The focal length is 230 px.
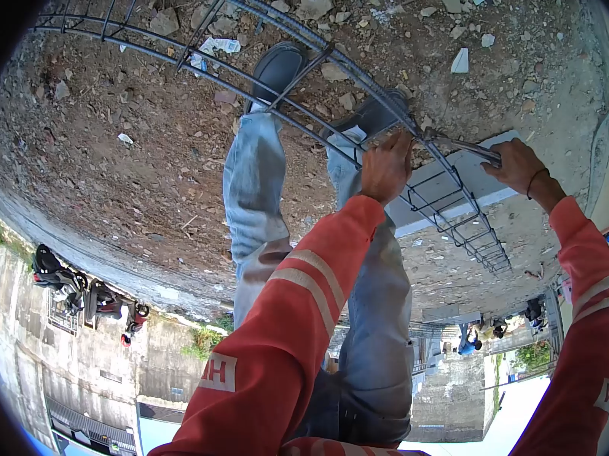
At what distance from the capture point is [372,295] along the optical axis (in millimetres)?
371

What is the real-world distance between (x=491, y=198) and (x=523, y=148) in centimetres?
39.6

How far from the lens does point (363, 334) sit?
36.7 cm

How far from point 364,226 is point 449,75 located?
516 mm

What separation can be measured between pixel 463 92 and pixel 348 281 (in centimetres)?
63.5

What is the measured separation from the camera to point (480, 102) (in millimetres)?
480

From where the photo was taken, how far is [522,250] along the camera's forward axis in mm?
1307

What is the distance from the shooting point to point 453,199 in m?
0.610

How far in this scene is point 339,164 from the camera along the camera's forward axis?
574 millimetres

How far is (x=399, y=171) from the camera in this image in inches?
13.81

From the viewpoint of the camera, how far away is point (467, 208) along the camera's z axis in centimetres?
63.5

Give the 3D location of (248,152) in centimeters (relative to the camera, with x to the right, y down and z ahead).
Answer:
(-12.6, -16.6, 49.2)

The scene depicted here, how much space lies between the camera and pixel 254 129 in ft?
1.610

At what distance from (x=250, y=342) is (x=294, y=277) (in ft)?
0.283

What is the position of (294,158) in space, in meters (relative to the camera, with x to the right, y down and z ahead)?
(-0.038, -0.239, 0.787)

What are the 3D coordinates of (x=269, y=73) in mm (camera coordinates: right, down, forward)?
(-88, -353, 447)

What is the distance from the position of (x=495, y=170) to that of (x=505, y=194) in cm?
41.1

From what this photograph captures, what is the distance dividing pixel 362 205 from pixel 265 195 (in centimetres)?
19.8
